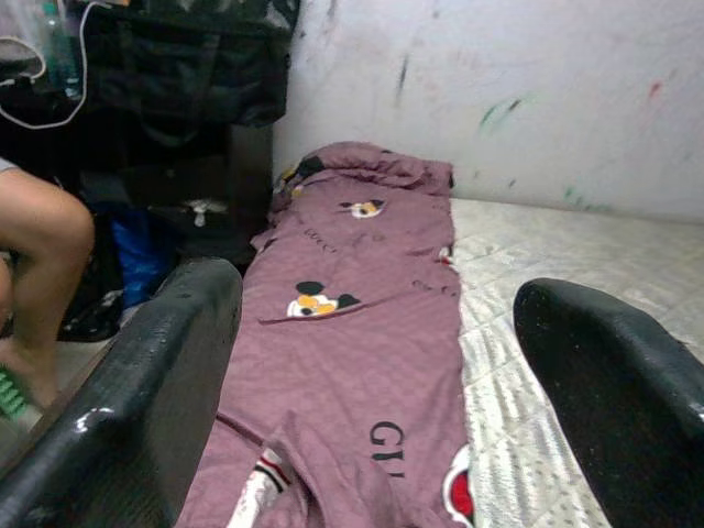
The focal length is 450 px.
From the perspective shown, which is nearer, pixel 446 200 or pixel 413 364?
pixel 413 364

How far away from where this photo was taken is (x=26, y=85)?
1.05 meters

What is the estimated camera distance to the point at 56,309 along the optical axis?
0.90 meters

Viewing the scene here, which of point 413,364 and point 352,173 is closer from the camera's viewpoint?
point 413,364

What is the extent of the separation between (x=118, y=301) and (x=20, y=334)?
1.191ft

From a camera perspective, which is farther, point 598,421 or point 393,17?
point 393,17

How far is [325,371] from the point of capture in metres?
0.64

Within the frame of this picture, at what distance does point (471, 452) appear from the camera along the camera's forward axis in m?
0.55

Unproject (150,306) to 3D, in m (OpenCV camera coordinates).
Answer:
(-0.033, 0.007, 0.073)

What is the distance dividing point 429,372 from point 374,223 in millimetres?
532

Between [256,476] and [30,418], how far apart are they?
2.741ft

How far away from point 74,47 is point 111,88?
1.044ft

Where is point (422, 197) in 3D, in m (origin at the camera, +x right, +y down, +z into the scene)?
(0.192, -0.193, 1.279)

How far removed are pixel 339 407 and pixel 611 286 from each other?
2.361ft

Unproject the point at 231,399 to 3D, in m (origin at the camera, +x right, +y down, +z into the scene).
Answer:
(-0.159, 0.173, 0.575)

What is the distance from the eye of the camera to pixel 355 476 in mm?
432

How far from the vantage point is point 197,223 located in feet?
3.88

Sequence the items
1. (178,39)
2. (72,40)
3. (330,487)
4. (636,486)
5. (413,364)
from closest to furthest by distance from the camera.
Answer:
(636,486) → (330,487) → (413,364) → (178,39) → (72,40)

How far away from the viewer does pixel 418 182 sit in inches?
51.83

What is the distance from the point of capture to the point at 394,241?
102.8 centimetres

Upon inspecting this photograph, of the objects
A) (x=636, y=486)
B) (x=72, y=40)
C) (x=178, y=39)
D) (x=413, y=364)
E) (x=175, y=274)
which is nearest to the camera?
(x=636, y=486)

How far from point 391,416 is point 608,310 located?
53.3 cm

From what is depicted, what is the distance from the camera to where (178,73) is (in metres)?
0.95
